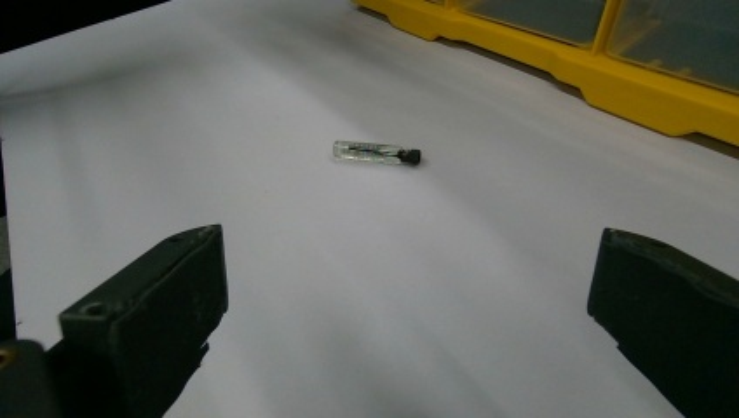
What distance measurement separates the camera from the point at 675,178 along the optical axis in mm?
187

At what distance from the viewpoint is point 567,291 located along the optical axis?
0.511 ft

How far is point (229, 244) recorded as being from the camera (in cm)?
19.8

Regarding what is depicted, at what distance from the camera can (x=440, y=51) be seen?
30.1 centimetres

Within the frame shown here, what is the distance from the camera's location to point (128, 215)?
0.22m

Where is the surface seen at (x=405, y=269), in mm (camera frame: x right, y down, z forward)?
(17, 27, 174)

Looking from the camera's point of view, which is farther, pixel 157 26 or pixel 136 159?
pixel 157 26

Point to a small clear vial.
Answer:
(375, 154)

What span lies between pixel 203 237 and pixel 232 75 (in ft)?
0.92

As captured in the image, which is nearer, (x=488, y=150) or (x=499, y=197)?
(x=499, y=197)

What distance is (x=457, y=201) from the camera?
0.20 m

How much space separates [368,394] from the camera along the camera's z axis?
0.460 feet

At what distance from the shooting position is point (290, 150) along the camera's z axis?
0.797ft

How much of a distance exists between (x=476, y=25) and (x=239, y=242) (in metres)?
0.22

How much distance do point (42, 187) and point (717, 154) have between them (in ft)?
1.33

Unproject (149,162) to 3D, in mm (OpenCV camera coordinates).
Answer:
(-149, -32, 256)

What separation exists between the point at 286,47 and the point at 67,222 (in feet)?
0.73
